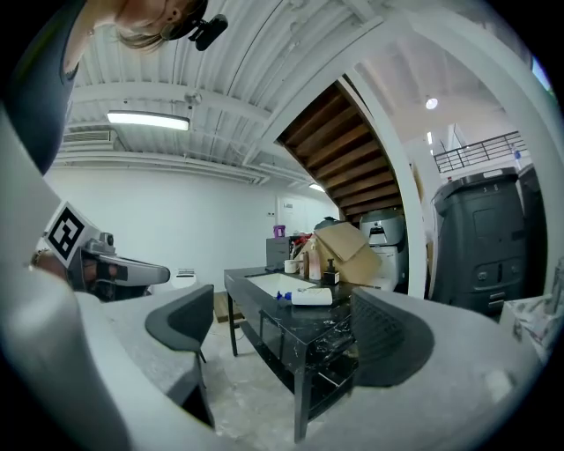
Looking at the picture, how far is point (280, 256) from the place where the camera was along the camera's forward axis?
1.437 m

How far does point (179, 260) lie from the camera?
81.70 inches

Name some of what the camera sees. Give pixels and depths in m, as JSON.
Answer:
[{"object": "bottle", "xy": [311, 298], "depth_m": 0.421}]

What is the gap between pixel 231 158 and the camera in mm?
2644

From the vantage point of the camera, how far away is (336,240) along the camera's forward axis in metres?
0.805

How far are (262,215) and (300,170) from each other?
55.44 inches

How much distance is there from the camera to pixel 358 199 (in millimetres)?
2289

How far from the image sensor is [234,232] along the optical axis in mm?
2740

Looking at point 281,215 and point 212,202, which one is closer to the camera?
point 212,202

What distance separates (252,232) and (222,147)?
1.870 m

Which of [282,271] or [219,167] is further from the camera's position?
[219,167]

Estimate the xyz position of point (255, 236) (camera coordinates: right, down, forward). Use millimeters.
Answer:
(-559, 330, 2965)

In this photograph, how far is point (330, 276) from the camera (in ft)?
2.166

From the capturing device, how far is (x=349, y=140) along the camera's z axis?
1.531 meters

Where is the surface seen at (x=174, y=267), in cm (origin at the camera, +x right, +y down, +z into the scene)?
(-192.7, 83.7, 200.8)

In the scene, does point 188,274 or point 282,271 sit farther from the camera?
point 188,274

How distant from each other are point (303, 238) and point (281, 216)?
212.4 centimetres

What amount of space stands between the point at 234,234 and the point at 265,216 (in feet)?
2.842
